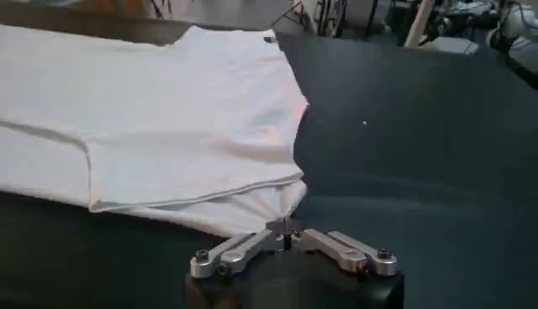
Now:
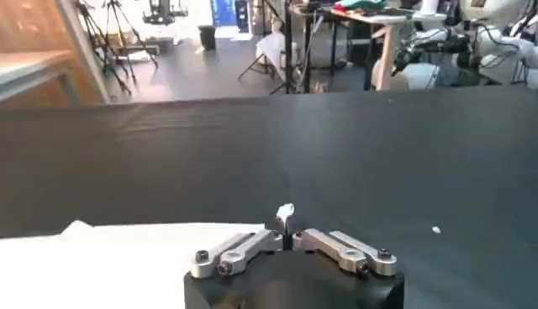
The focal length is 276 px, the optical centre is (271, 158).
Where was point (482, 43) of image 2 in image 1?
[512, 22]
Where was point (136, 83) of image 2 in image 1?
[171, 11]
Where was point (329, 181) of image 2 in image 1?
[311, 91]
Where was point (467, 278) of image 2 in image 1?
[369, 145]
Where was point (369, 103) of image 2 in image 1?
[365, 52]
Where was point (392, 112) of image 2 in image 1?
[380, 60]
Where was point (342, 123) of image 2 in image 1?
[337, 60]
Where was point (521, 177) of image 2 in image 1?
[442, 112]
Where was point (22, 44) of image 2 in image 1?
out of view
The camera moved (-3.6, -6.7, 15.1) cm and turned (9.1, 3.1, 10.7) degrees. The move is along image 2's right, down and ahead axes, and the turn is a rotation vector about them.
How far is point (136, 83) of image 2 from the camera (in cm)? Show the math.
Same point in image 1: (171, 11)
Lens distortion: small
Corrected for the turn = (171, 11) rotated by (-9.1, -3.1, -10.7) degrees = (140, 81)
Parallax in x = 140 - 136 = 4 px, too small to triangulate
Depth ~ 337.8 cm
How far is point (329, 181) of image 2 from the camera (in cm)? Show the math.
Same point in image 1: (311, 91)
Lens distortion: small
Corrected for the turn = (311, 91) rotated by (-9.1, -3.1, -10.7) degrees = (286, 131)
Parallax in y = 131 - 181 = -50 px
Pixels from centre = 131 - 158 = -27 px
Depth = (focal length * move down - pixels from centre * move ahead) / parallax = (276 * (-6.7) - (-27) * 15.1) / (-50) = (-1849.2 - (-407.7)) / (-50) = -1441.5 / (-50) = 28.8 cm
